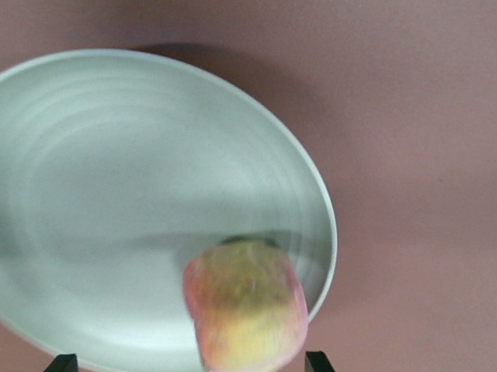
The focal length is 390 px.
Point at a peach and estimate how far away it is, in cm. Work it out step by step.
Pixel: (244, 309)
Edges: (195, 326), (304, 295)
Span in pixels = √((304 - 195)² + (326 - 295)²) = 113 px
Physical span ≈ 6.0 cm
Depth = focal length × physical span / span in pixels = 390 × 6.0 / 113 = 20.7 cm
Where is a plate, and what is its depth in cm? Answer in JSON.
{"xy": [76, 199], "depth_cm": 22.5}
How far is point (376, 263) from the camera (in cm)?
24.2
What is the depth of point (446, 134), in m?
0.193
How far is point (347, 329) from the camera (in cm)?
27.7
